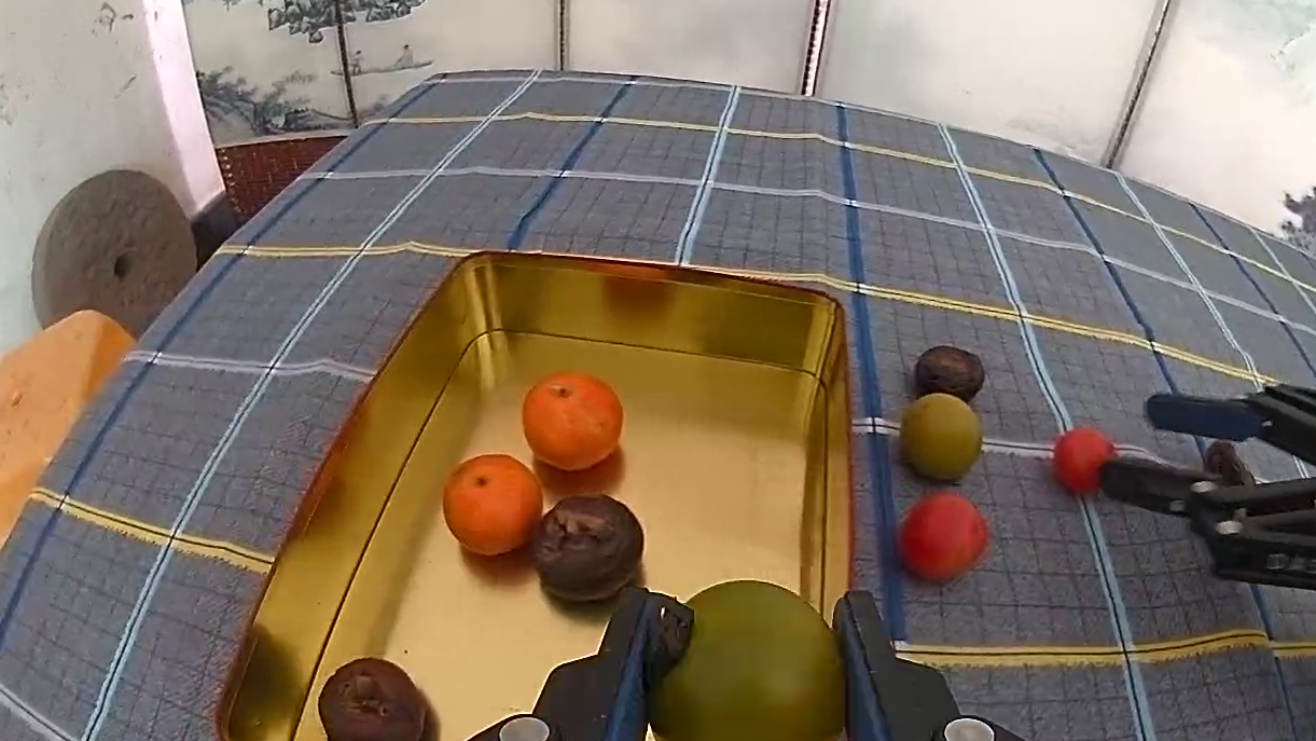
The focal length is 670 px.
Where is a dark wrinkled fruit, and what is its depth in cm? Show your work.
Pixel: (589, 546)
Opposite edges: (531, 550), (643, 550)
Apparent size = 643 - 531 = 112 px
Physical size ≈ 3.9 cm
Distance from the camera = focal length * physical size / apparent size = 670 * 3.9 / 112 = 23.3 cm
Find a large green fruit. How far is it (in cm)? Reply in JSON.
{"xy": [749, 685], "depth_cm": 9.6}
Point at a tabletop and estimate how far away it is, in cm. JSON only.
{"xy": [1063, 222], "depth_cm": 47.9}
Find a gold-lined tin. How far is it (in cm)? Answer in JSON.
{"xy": [729, 341], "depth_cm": 30.7}
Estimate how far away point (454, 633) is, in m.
0.214
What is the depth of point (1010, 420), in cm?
31.5
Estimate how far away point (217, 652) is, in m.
0.187
